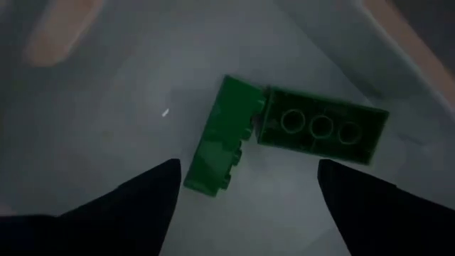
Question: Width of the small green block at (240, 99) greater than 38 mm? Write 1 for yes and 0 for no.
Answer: 0

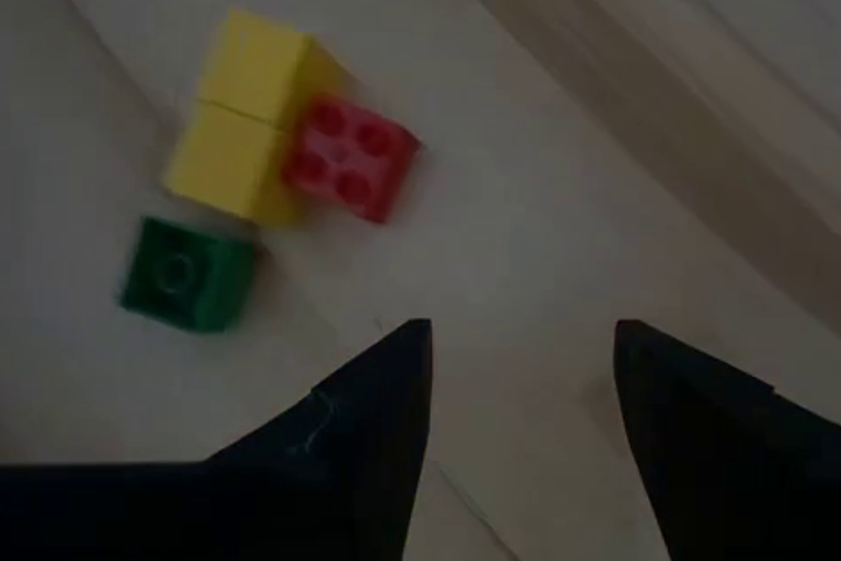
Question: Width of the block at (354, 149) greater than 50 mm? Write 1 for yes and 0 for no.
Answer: 0

